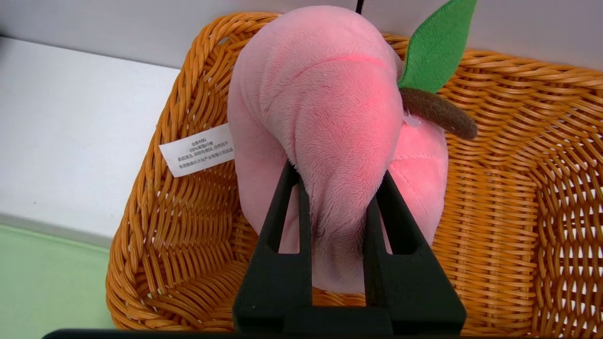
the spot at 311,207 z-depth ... 9.2 centimetres
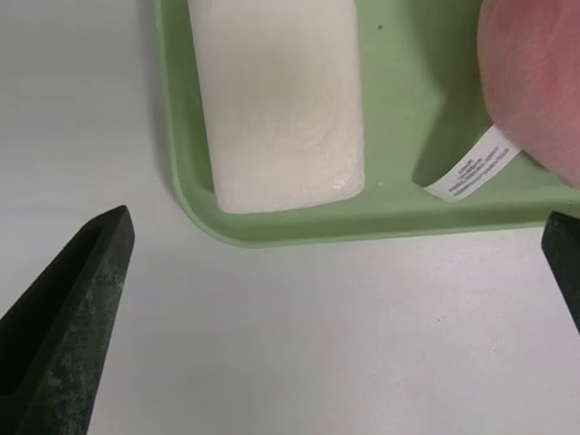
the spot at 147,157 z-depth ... 23.5 centimetres
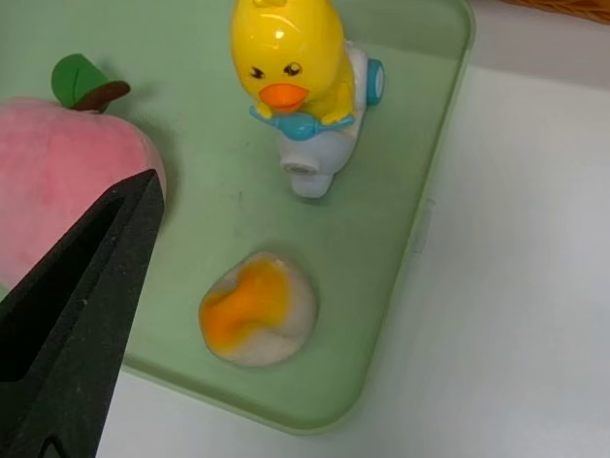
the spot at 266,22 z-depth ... 26.5 centimetres
